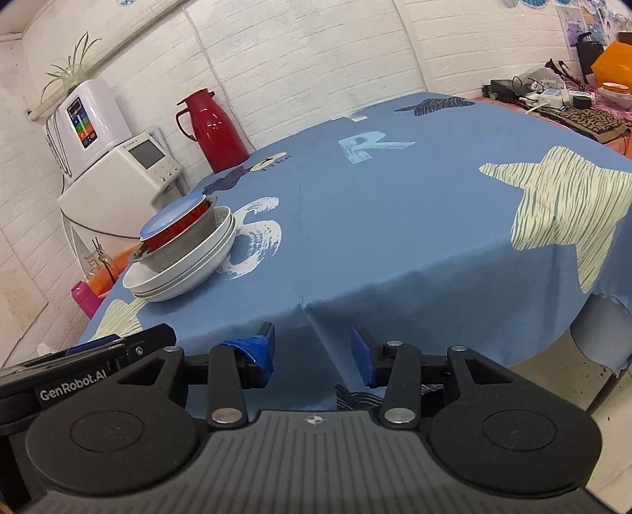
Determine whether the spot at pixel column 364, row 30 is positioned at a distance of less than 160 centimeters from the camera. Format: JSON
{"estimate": true}
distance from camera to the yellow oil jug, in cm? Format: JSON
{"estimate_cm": null}
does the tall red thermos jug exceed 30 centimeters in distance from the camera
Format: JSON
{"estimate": true}
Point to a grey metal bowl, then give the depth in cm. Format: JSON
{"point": [174, 253], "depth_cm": 30.3}
